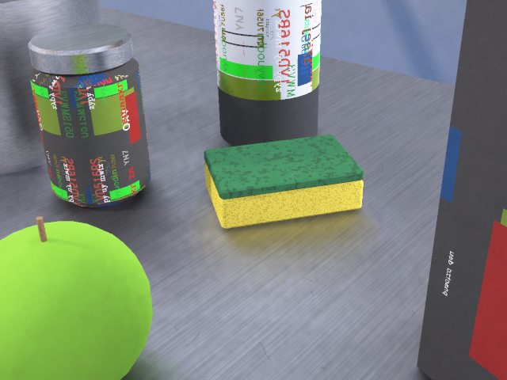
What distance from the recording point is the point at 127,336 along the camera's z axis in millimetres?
251

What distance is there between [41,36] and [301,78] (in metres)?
0.17

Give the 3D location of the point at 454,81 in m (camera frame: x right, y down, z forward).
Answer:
(0.232, -0.125, 0.753)

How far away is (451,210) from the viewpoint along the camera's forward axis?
239 mm

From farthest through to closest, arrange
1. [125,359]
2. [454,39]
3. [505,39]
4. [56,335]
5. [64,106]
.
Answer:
1. [454,39]
2. [64,106]
3. [125,359]
4. [56,335]
5. [505,39]

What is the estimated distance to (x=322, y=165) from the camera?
398mm

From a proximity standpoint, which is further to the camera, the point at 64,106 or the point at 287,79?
the point at 287,79

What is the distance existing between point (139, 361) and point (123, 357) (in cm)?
4.3

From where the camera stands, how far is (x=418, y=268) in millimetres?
348

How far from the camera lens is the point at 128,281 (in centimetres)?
25.5

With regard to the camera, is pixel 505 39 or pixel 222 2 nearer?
pixel 505 39

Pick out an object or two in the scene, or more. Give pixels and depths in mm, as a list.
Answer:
- sponge [282, 180]: 381 mm

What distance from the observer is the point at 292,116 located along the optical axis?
1.532 feet

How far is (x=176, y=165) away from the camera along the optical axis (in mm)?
461

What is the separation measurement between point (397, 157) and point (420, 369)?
20.7 centimetres

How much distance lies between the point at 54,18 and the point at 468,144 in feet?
1.02

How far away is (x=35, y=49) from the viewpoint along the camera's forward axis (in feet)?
1.21

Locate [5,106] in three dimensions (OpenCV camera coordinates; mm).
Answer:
(-165, -56, 433)
